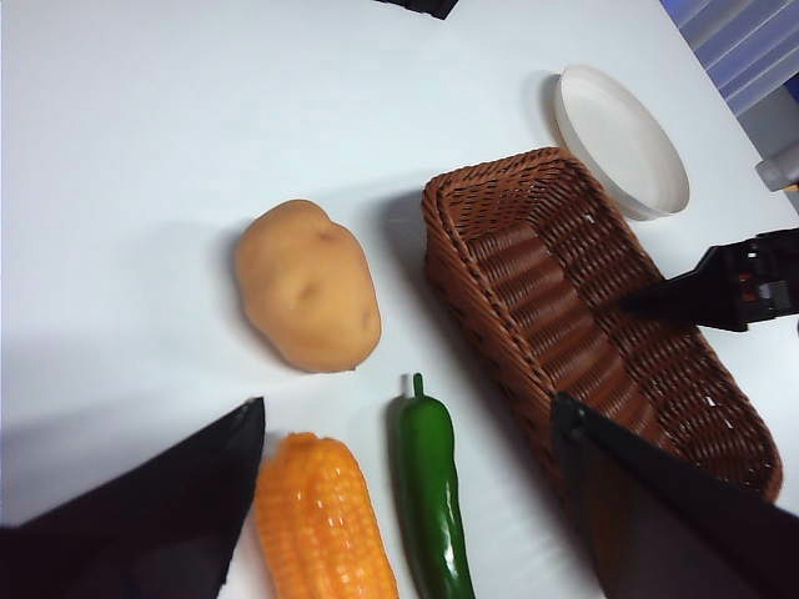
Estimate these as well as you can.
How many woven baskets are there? Just one
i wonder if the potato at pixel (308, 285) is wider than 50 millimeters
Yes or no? Yes.
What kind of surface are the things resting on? They are on a smooth white tabletop.
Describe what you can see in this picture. A potato, an ear of corn and a green chili pepper lie beside a brown woven basket, with a shallow white dish behind it and dark gripper parts reaching into view.
